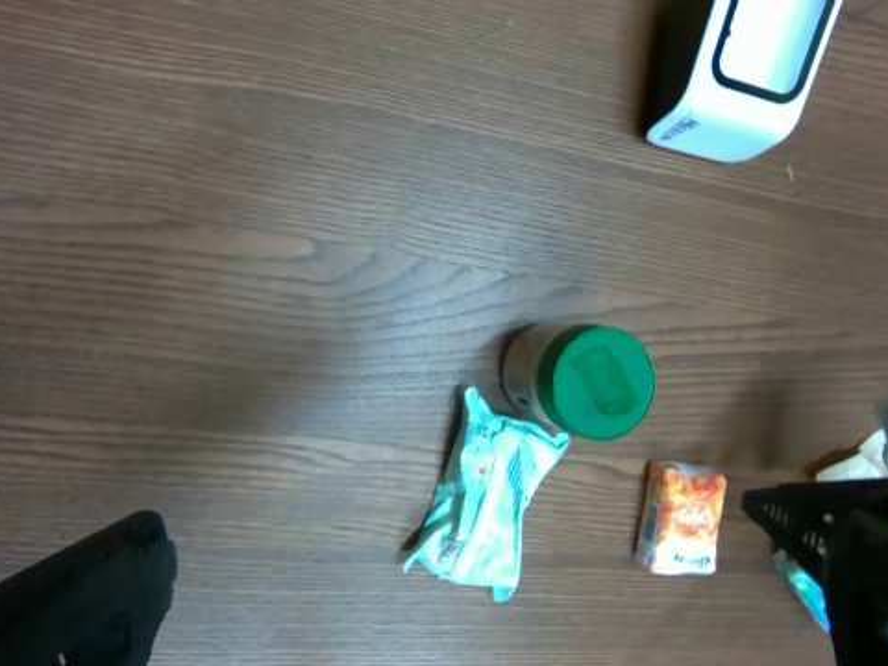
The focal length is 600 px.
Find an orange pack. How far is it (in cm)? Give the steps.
Location: (683, 489)
Endpoints: (674, 573), (687, 465)
Size in pixels = sqrt((687 - 674)**2 + (573 - 465)**2) = 109 px
True size ~ 7.7 cm
Depth = focal length * true size / size in pixels = 600 * 7.7 / 109 = 42.4 cm
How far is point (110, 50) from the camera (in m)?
0.340
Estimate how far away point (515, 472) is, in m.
0.384
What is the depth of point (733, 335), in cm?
46.4
